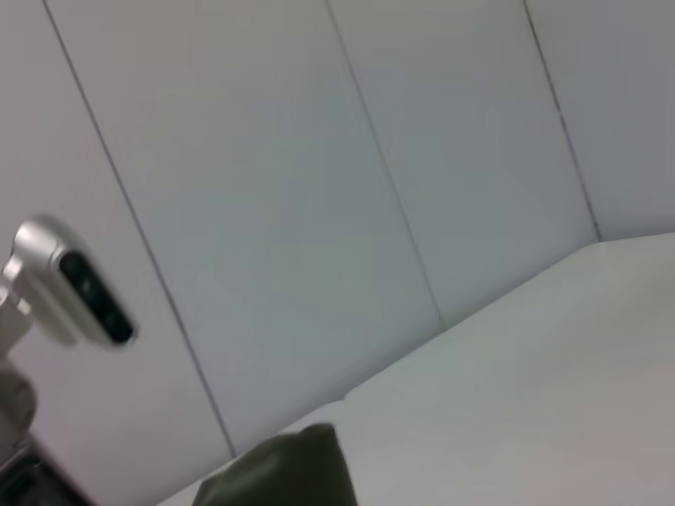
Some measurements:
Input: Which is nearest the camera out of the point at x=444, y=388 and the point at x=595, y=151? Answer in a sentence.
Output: Depth-wise, of the point at x=444, y=388 and the point at x=595, y=151, the nearer is the point at x=444, y=388.
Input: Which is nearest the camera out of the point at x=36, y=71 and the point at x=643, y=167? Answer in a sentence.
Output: Depth-wise, of the point at x=36, y=71 and the point at x=643, y=167, the nearer is the point at x=36, y=71.
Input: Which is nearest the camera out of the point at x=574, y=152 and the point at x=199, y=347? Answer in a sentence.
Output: Depth-wise, of the point at x=574, y=152 and the point at x=199, y=347, the nearer is the point at x=199, y=347.
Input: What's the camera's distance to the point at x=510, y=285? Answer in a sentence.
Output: The point at x=510, y=285 sits 43.2 inches from the camera.
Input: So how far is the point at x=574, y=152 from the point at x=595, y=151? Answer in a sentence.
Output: Going straight from the point at x=574, y=152 to the point at x=595, y=151 covers 1.8 inches.
